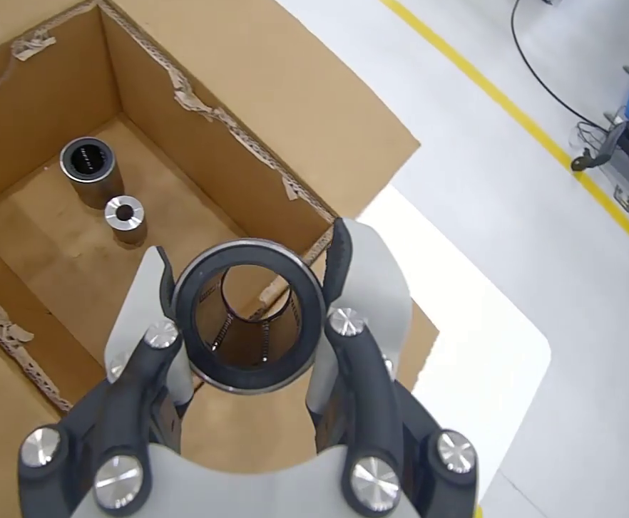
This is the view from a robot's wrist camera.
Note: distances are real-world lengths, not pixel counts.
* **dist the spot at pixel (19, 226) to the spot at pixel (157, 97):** 8 inches.
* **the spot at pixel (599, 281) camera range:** 63 inches.
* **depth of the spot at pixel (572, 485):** 49 inches.
